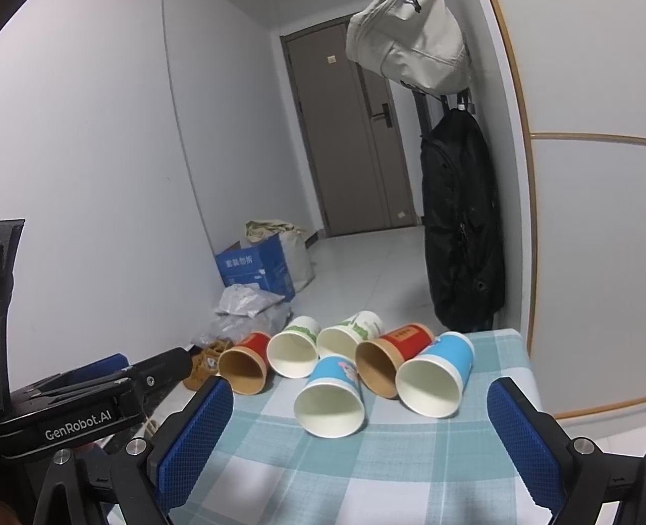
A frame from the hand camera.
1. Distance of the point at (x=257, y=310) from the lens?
It's about 138.3 cm away.
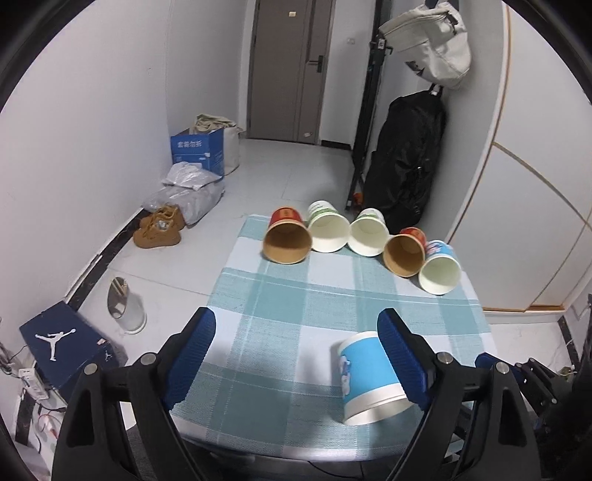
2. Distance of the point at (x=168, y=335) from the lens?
It's about 63.1 cm away.
